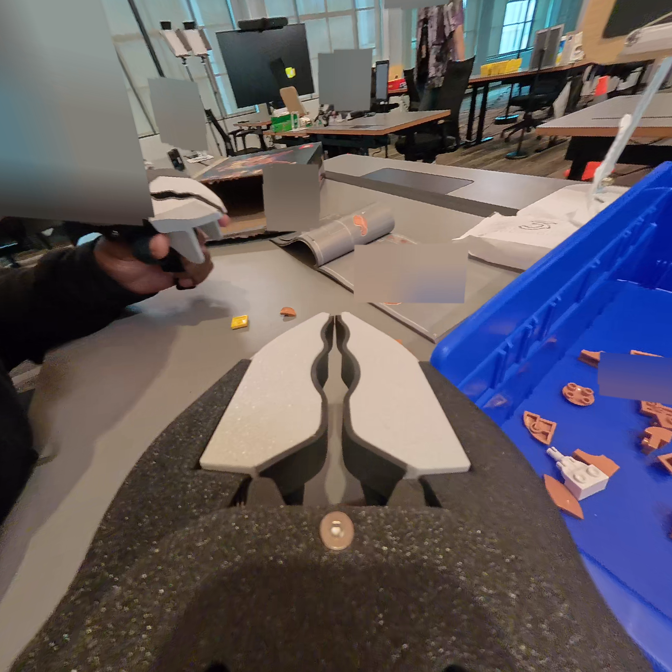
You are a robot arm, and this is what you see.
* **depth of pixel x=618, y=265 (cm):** 20.1
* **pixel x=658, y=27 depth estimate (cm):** 28.7
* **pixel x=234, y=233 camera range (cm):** 46.3
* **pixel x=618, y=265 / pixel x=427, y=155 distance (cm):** 310.7
